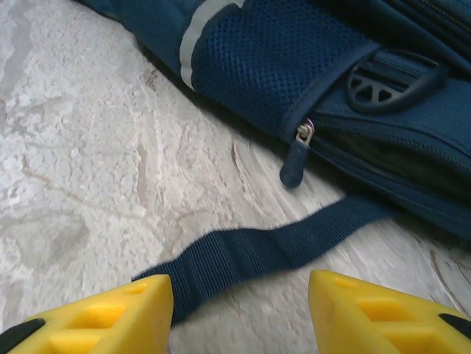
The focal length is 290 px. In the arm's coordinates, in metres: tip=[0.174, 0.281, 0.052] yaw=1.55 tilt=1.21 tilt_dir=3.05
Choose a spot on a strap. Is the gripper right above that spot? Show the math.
Strap: pixel (226, 258)
Spot straight below the gripper: (223, 320)
Offset right in the picture ≈ -0.002 m
Offset up in the picture ≈ 0.018 m
Picture right, in the arm's axes = (cos(yaw), sin(yaw)) = (cos(1.55), sin(1.55)) = (0.021, 1.000)
Picture up, in the arm's axes = (-sin(yaw), cos(yaw)) = (-1.000, 0.021)
Move = offset right * picture right + offset up * picture up = -0.002 * (0.021, 1.000) + 0.018 * (-1.000, 0.021) = (-0.018, -0.002) m
Target = tip + move = (0.174, 0.281) + (-0.018, -0.002) = (0.156, 0.279) m
Distance to move = sqrt((-0.018)^2 + (-0.002)^2) = 0.018 m
Lined up (within 0.02 m)? 0.018 < 0.02, so yes
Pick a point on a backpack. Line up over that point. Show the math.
Backpack: pixel (357, 82)
Spot straight below the gripper: (223, 320)
Offset right in the picture ≈ 0.049 m
Offset up in the picture ≈ 0.085 m
Picture right, in the arm's axes = (cos(yaw), sin(yaw)) = (cos(1.55), sin(1.55)) = (0.021, 1.000)
Picture up, in the arm's axes = (-sin(yaw), cos(yaw)) = (-1.000, 0.021)
Move = offset right * picture right + offset up * picture up = 0.049 * (0.021, 1.000) + 0.085 * (-1.000, 0.021) = (-0.084, 0.051) m
Target = tip + move = (0.174, 0.281) + (-0.084, 0.051) = (0.090, 0.332) m
Distance to move = sqrt((-0.084)^2 + 0.051^2) = 0.098 m
Lined up before the move (within 0.02 m)? 0.098 >= 0.02, so no
